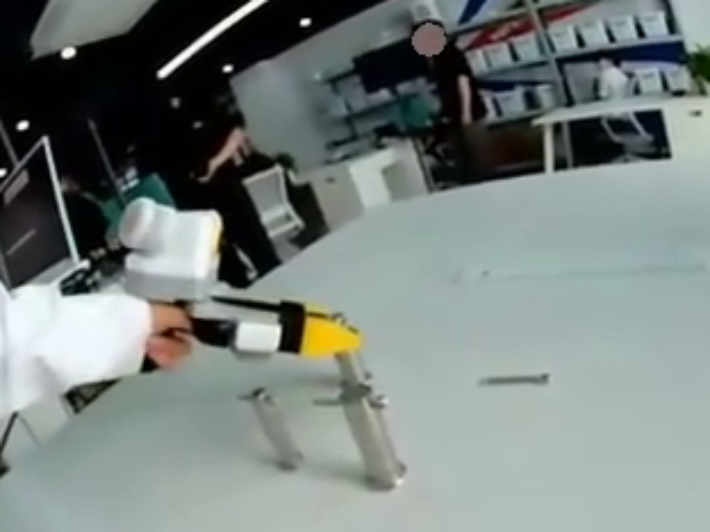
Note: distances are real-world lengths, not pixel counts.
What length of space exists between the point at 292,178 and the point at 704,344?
406.9cm

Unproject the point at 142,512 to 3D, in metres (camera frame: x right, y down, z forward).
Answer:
(-0.163, 0.185, 0.308)

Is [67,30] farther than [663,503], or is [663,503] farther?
[67,30]

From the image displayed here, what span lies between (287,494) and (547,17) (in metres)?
5.69

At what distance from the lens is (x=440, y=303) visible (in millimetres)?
508

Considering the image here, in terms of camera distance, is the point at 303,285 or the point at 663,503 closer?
the point at 663,503

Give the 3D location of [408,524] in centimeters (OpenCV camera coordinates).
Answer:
(3.2, 13.6, 23.1)

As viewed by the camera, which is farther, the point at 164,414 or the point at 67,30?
the point at 67,30

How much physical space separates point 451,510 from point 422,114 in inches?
172.96

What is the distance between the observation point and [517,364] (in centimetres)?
34.9

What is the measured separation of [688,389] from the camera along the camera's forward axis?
0.25 metres

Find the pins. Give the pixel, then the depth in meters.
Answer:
(376, 439), 0.255 meters

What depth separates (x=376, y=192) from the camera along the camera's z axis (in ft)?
12.93

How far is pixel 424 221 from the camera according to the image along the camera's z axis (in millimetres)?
918

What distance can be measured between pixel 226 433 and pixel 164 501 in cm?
8.8

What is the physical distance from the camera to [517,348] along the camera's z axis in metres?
0.37

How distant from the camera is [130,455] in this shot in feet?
1.33

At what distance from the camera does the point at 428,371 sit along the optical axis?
38.3cm
